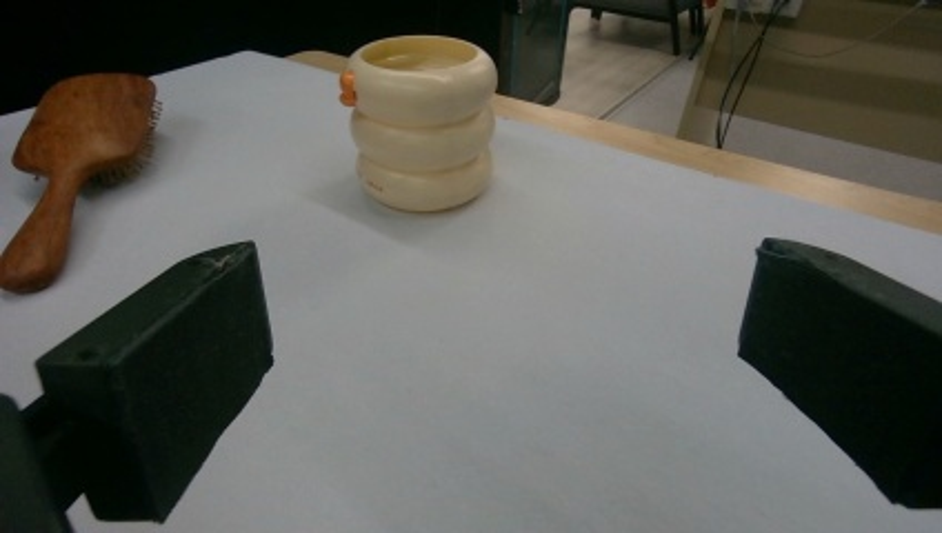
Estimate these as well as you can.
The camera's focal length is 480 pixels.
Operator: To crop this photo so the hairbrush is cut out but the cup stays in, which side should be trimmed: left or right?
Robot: Left
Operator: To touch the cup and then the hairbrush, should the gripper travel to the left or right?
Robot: Left
